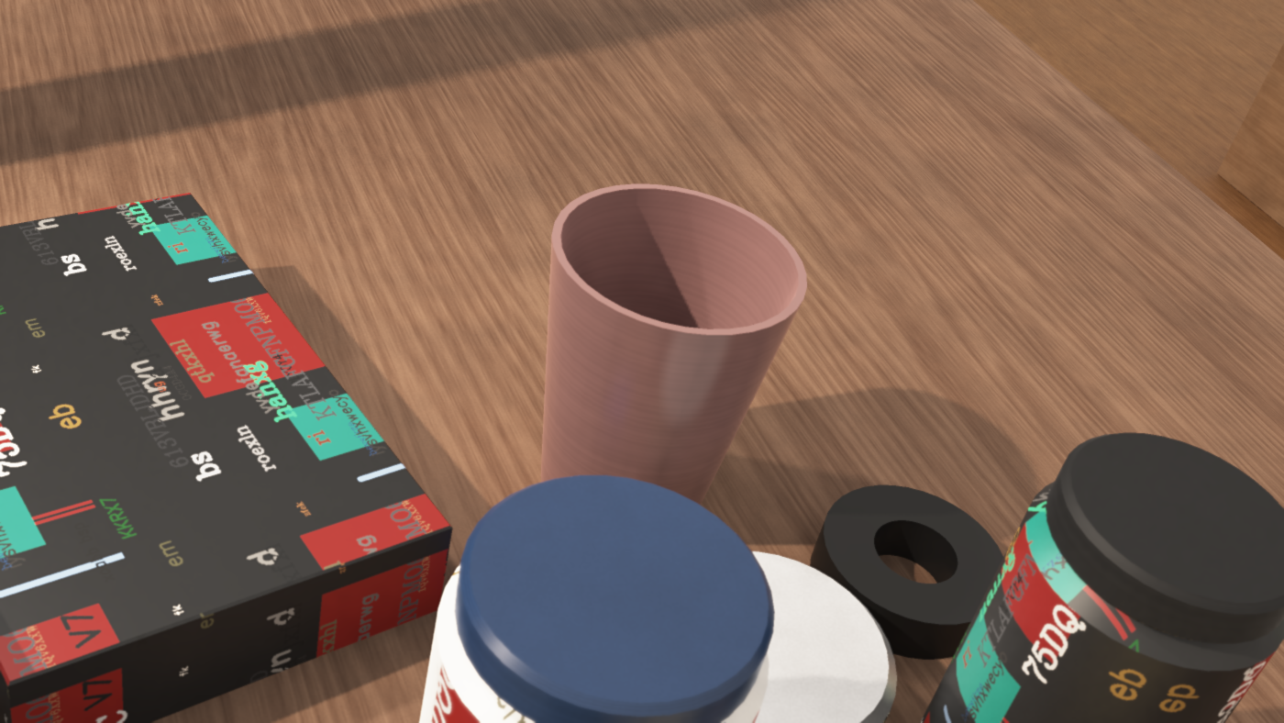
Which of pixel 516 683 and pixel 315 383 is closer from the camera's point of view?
pixel 516 683

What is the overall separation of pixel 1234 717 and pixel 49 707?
40.1cm

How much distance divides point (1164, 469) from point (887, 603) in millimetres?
139

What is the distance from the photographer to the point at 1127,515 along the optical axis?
0.368 m

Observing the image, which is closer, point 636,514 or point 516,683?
point 516,683

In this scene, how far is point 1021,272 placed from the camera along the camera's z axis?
73.8cm

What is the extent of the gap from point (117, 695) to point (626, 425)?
179 millimetres

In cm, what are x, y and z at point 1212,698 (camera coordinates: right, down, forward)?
(14.7, 8.7, 36.7)

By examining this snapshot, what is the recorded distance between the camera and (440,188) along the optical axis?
690mm

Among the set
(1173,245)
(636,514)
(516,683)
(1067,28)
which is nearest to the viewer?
(516,683)

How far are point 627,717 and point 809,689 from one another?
0.150 metres

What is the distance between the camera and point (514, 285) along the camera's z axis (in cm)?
63.9

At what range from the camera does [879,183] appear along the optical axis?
0.784m

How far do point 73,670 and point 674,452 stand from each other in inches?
7.95

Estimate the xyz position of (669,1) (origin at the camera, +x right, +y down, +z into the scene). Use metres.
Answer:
(0.017, -0.232, 0.920)

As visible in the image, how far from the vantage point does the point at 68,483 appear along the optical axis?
440 millimetres

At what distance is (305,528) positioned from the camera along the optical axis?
0.445 m

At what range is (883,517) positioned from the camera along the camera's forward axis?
53.7cm

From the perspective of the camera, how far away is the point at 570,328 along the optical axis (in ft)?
1.552

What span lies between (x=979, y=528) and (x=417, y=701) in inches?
8.82

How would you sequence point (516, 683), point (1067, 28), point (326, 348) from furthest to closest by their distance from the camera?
point (1067, 28) > point (326, 348) > point (516, 683)

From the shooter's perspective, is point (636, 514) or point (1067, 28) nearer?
point (636, 514)

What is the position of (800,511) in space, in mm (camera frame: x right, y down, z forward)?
(62, 59, 559)
